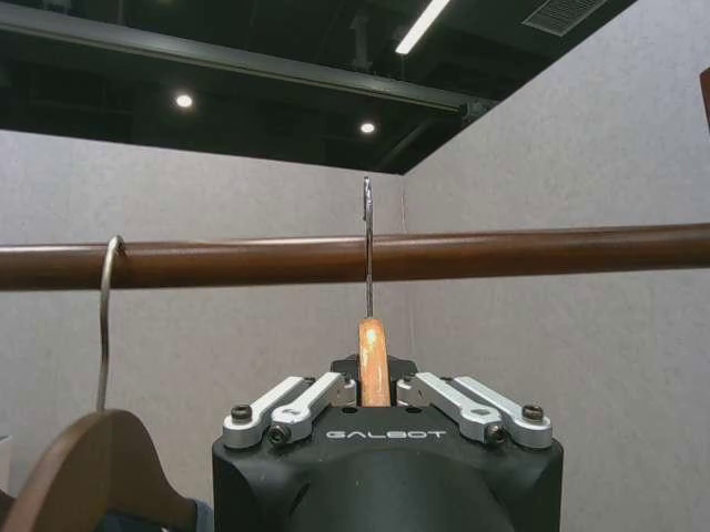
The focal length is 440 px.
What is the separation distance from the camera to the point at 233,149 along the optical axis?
497.1 centimetres

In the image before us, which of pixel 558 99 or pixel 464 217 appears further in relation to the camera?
pixel 464 217

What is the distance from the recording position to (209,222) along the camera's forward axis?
74.88 inches

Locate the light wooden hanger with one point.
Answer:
(374, 359)

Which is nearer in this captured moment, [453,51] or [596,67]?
[596,67]

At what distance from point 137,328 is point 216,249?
5.726 ft

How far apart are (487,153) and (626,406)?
98.2 cm

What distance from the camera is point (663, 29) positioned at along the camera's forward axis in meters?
1.04

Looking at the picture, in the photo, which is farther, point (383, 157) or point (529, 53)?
point (383, 157)

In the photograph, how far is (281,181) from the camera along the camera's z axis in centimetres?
205.1

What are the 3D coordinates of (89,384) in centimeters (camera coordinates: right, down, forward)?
(-100.0, 44.3, 164.5)

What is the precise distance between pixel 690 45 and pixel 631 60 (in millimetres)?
139

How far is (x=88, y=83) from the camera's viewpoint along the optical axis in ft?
14.82

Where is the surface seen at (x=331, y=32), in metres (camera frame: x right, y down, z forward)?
(-0.180, -2.155, 3.939)

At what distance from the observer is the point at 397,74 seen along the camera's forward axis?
14.362ft

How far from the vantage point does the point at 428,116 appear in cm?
465.5

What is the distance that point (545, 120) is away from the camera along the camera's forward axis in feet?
4.54

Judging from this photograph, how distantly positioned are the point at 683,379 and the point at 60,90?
18.544ft
